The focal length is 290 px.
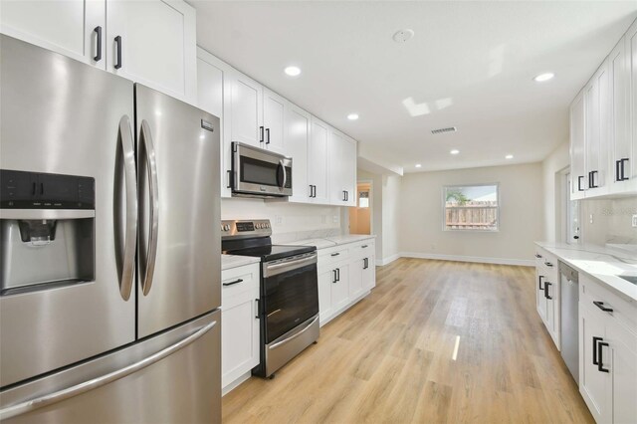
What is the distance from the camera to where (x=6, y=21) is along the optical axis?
101 centimetres

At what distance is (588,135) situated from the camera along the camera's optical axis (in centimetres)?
253

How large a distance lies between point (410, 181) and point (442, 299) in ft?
14.6

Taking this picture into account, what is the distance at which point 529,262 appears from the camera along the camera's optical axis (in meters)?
6.70

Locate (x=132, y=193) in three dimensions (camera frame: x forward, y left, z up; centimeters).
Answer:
(114, 72, 7)

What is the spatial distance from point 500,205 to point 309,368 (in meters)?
6.56

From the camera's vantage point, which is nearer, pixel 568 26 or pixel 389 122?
pixel 568 26

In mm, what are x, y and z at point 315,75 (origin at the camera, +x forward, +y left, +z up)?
(2529, 30, 1178)

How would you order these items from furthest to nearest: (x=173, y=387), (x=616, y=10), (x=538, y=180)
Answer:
(x=538, y=180)
(x=616, y=10)
(x=173, y=387)

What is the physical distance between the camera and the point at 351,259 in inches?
149

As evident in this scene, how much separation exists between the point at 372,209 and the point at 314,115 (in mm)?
3653

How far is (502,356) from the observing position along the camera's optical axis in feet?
8.37

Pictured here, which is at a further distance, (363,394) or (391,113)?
(391,113)

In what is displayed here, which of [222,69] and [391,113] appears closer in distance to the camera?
[222,69]

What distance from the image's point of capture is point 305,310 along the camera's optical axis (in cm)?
263

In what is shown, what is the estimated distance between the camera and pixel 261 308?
2.17m

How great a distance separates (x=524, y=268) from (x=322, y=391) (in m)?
6.30

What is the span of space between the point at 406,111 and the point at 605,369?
9.04 feet

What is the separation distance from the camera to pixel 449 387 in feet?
6.91

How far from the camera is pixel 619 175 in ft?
6.20

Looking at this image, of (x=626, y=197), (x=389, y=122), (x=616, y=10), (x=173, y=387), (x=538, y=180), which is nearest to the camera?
(x=173, y=387)

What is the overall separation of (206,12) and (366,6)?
0.96 m

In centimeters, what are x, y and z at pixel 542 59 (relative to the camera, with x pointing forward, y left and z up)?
(226, -172, 117)
